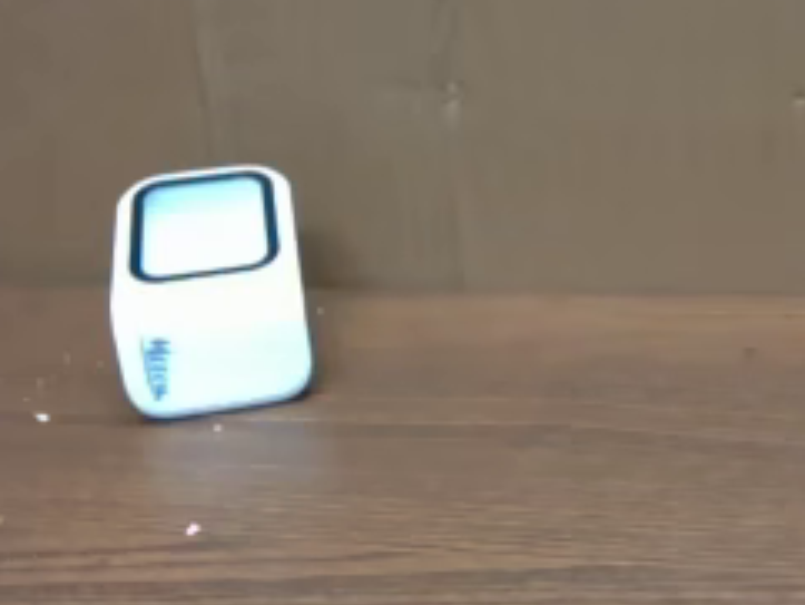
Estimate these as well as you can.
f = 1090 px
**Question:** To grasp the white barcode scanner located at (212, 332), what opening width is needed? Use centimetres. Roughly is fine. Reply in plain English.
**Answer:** Best guess: 9 cm.

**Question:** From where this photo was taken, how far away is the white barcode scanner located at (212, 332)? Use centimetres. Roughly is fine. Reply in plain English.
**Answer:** I'd estimate 51 cm.

